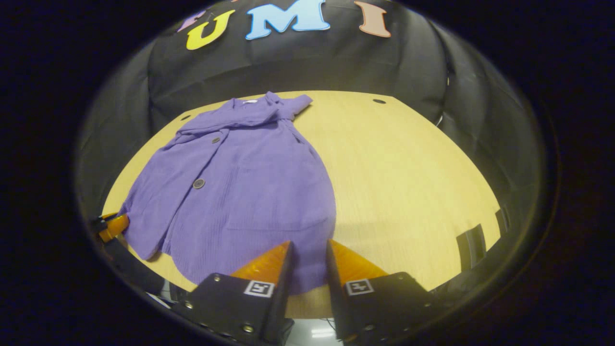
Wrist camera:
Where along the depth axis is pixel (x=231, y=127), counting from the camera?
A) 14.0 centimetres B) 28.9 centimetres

B) 28.9 centimetres

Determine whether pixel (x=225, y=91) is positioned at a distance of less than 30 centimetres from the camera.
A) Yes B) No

B) No

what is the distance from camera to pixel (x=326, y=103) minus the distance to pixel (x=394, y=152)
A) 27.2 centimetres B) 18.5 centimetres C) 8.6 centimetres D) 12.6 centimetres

B) 18.5 centimetres

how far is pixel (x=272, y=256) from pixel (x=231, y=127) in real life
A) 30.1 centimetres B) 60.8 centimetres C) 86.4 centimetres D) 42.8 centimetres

A) 30.1 centimetres

